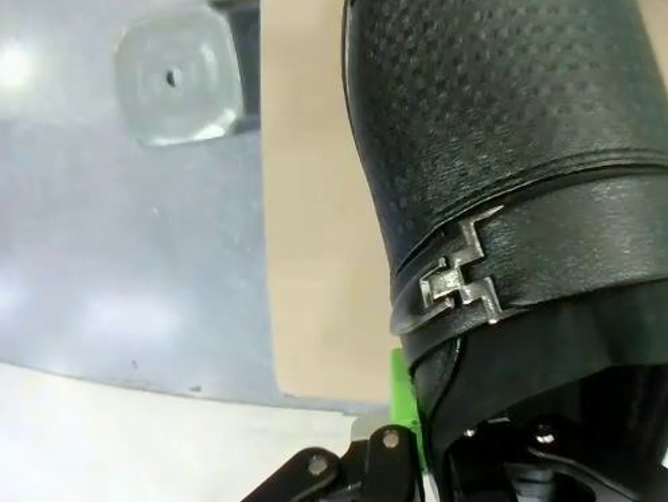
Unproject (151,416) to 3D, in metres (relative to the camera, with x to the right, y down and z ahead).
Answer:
(-0.721, 0.647, 1.754)

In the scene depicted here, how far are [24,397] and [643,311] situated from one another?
2.390m

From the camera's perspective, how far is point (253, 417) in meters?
1.699

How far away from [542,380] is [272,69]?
326mm

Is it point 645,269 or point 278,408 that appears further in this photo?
point 278,408

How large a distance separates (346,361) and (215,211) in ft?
3.374

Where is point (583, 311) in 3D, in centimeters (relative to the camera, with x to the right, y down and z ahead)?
(4.9, 1.2, 8.6)

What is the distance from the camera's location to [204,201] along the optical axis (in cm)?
138.5

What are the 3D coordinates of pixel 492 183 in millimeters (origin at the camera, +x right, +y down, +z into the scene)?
(32, -14, 95)

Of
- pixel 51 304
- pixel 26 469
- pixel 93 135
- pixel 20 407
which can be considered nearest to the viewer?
pixel 93 135

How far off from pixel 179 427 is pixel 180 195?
3.081 feet

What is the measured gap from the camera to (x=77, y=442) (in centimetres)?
190.6

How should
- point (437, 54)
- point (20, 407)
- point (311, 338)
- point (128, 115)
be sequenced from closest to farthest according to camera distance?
point (437, 54), point (311, 338), point (128, 115), point (20, 407)

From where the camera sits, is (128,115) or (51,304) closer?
(128,115)

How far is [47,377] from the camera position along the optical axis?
1.763 metres

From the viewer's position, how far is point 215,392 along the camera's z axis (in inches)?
66.76

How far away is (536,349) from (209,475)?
2.086 metres

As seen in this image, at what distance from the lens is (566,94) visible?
0.090 m

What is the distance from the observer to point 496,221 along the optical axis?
0.094 m

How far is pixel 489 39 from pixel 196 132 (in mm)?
859

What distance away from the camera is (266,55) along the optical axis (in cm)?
35.3

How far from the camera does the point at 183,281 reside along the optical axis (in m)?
1.511

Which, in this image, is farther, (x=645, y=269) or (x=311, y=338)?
(x=311, y=338)
